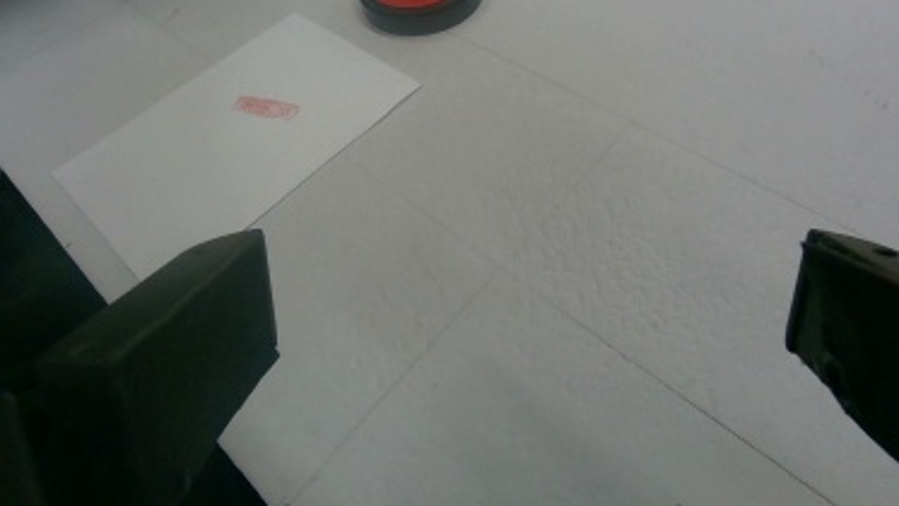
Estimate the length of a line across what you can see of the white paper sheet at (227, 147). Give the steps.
True size ≈ 14.7 cm
Endpoints: (101, 232), (368, 54)
Size in pixels = √((368 − 101)² + (232 − 54)²) = 321 px
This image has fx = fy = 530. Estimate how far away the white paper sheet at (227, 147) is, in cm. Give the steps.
Distance from the camera = focal length × true size ÷ size in pixels = 530 × 14.7 ÷ 321 = 24.3 cm
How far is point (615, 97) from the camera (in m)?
0.241
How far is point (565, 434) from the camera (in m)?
0.164
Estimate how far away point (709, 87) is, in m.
0.239
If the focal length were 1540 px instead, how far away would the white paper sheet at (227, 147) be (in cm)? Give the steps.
Distance from the camera = focal length × true size ÷ size in pixels = 1540 × 14.7 ÷ 321 = 70.5 cm
